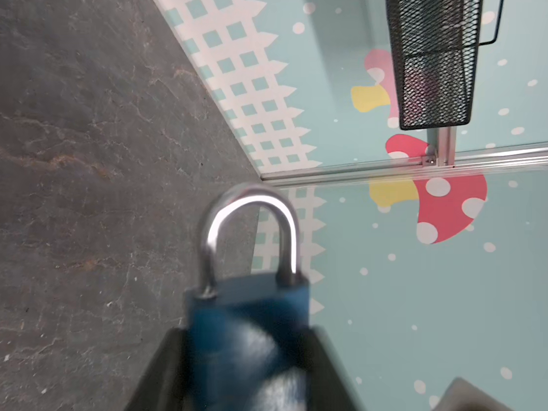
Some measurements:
1. Looking at this photo, is the point at (x=194, y=163) or the point at (x=392, y=324) farther from where the picture was taken? Answer in JSON.
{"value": "point at (x=392, y=324)"}
2. The point at (x=294, y=357) from the point at (x=131, y=232), distance in centimetres? Answer in JSON.
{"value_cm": 37.3}
3. At what distance from the camera does the point at (x=269, y=7) appear in centimetres? Answer in JSON.
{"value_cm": 51.8}
4. Estimate the true distance between the point at (x=121, y=309) and the point at (x=392, y=324). (in centimetres) Answer in JSON.
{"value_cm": 50.5}
5. depth from camera for the point at (x=121, y=309)
(in centimetres) Answer in JSON.
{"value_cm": 40.3}
6. Find the distance between the point at (x=294, y=357) and the camera. (in centimetres) Answer in JSON.
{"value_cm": 10.0}
7. Can you tell how far the point at (x=483, y=225) is from the camera in centimetres? Answer in JSON.
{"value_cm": 71.4}
8. I want to know how far the point at (x=194, y=163) is from the point at (x=483, y=225). (in centimetres) Answer in JSON.
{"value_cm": 58.1}
